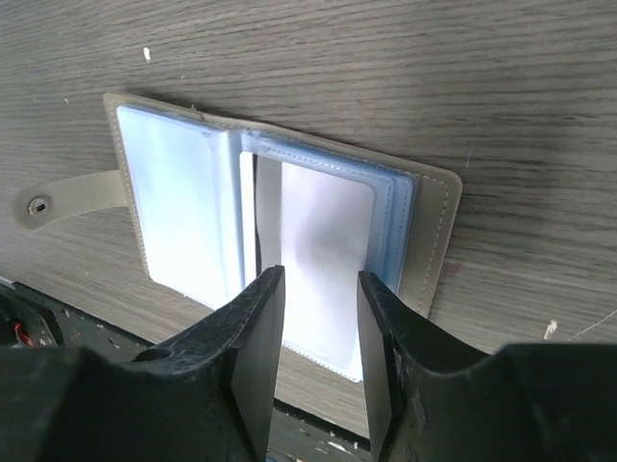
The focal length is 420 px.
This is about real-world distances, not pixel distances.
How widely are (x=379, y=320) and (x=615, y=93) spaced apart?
77mm

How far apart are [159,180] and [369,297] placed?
0.386 feet

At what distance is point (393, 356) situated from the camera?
0.074 metres

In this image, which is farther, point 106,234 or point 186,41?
point 106,234

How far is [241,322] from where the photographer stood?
0.094 metres

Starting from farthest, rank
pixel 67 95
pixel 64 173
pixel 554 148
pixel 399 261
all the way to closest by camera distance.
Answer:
pixel 64 173
pixel 67 95
pixel 399 261
pixel 554 148

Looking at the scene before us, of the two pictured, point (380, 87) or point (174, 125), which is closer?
point (380, 87)

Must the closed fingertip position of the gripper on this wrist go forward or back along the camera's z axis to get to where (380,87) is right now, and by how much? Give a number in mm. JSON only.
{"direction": "back", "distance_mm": 23}

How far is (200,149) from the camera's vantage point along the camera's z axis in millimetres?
165

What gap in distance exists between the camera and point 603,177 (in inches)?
4.06

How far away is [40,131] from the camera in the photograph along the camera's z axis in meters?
0.260

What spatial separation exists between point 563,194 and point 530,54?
0.125ft

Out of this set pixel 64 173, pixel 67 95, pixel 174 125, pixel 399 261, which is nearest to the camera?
pixel 399 261

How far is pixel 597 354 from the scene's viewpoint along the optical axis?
3.3 cm

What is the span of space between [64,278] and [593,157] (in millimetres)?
375

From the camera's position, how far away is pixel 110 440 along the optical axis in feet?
0.125

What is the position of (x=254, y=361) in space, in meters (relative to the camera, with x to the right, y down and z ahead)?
(-0.011, 0.028, 0.088)

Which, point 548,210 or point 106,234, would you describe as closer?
point 548,210

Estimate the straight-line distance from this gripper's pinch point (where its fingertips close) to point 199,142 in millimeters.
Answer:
70

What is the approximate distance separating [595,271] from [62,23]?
0.796 ft

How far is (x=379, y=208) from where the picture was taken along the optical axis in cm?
13.4

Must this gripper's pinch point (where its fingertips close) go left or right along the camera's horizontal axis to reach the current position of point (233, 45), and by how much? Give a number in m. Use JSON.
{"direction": "left", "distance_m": 0.030}

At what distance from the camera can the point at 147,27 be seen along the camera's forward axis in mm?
170

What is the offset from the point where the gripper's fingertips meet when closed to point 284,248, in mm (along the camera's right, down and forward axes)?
(-12, -10, 14)

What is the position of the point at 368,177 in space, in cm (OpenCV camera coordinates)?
(1.9, -1.7, 13.1)

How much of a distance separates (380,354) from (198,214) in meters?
0.123

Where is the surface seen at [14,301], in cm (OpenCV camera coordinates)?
(-29.7, 7.2, 43.0)
